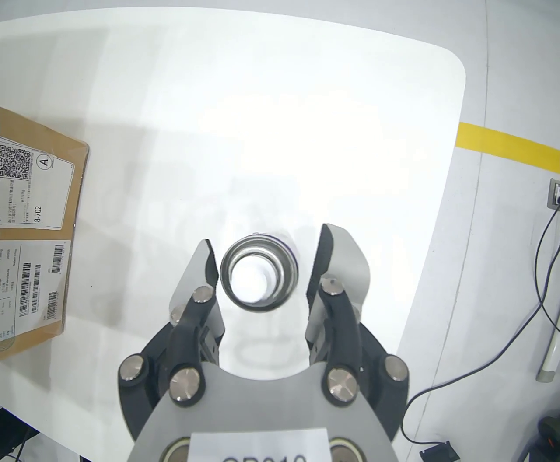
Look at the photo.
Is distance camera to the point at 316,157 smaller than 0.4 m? yep
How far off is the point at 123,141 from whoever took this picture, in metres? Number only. 0.231
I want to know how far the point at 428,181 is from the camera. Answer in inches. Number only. 7.8
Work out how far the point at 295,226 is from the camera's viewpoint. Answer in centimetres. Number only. 21.4
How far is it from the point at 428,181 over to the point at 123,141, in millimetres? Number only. 330
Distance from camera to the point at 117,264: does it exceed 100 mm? yep
